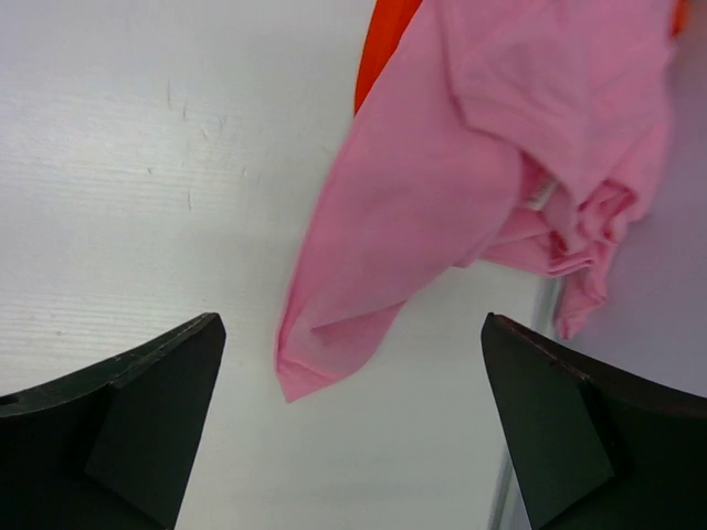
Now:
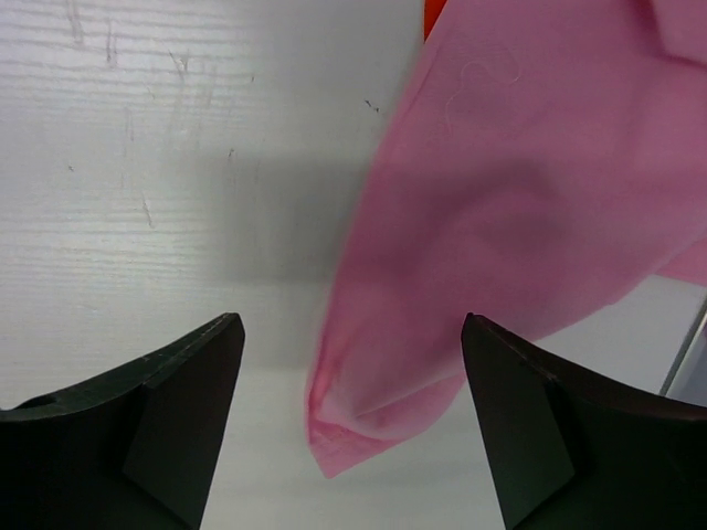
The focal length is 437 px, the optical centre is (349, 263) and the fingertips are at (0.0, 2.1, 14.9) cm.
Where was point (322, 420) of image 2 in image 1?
[286, 358]
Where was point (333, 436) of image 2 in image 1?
[294, 369]
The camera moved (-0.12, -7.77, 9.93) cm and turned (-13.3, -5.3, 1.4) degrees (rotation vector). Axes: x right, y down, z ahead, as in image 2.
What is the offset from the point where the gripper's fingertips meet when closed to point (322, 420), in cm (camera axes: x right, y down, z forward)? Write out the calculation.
Same point in image 1: (286, 358)
Lens distortion: small
Corrected for the turn = (286, 358) rotated by (13.3, 5.3, -1.4) degrees = (329, 256)
Parallax in y = 256 - 420 = -164 px
Pixels from centre = 256 - 263 = -7 px
Depth = (focal length * move down - pixels from centre * move ahead) / parallax = (437 * (-7.77) - (-7) * 9.93) / (-164) = (-3395.49 - (-69.51)) / (-164) = -3325.98 / (-164) = 20.3 cm
Right of the camera = (x - centre x) * depth / focal length = (322 - 349) * 20.3 / 437 = -1.3 cm
Down from the camera = (y - centre y) * depth / focal length = (420 - 263) * 20.3 / 437 = 7.3 cm
From the fingertips = (right, down, depth) - fingertips = (-1.3, 7.3, 20.3) - (0.0, 2.1, 14.9) = (-1.3, 5.2, 5.4) cm
Is that point where the fingertips would close? no
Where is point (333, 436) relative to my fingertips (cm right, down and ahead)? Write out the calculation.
Same point in image 1: (294, 369)
Lens distortion: small
Corrected for the turn = (294, 369) rotated by (13.3, 5.3, -1.4) degrees = (337, 266)
Parallax in y = 266 - 436 = -170 px
Pixels from centre = 266 - 263 = 3 px
Depth = (focal length * move down - pixels from centre * move ahead) / parallax = (437 * (-7.77) - 3 * 9.93) / (-170) = (-3395.49 - 29.79) / (-170) = -3425.28 / (-170) = 20.1 cm
Right of the camera = (x - centre x) * depth / focal length = (333 - 349) * 20.1 / 437 = -0.7 cm
Down from the camera = (y - centre y) * depth / focal length = (436 - 263) * 20.1 / 437 = 8.0 cm
From the fingertips = (right, down, depth) - fingertips = (-0.7, 8.0, 20.1) - (0.0, 2.1, 14.9) = (-0.7, 5.9, 5.2) cm
Is that point where the fingertips would close? no
